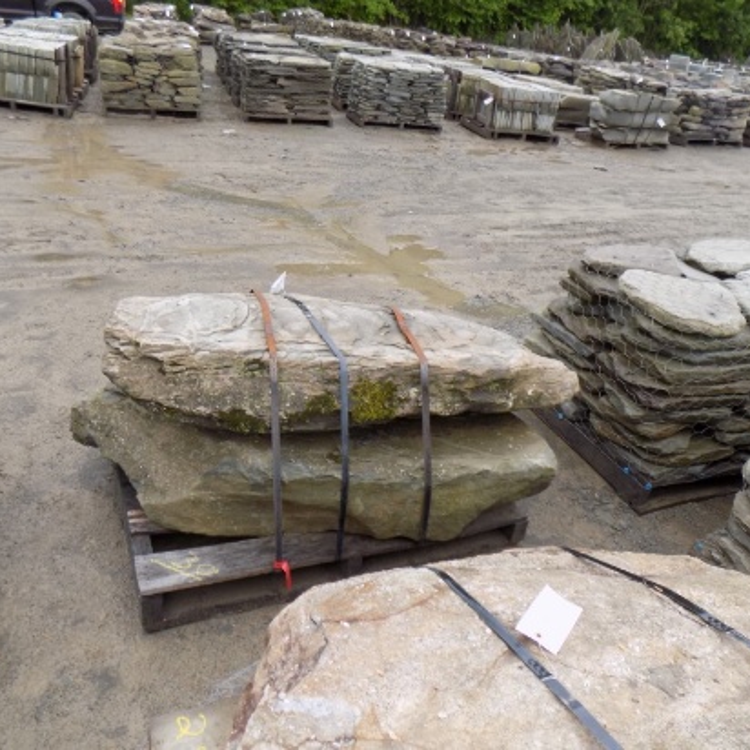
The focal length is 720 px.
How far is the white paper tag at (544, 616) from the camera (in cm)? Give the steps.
Edges: (564, 597), (534, 642)
Actual size ≈ 15.8 cm
Size in the image = sqrt((564 - 534)^2 + (642 - 597)^2) = 54 px
Depth = focal length * actual size / size in the image = 720 * 15.8 / 54 = 210.7 cm
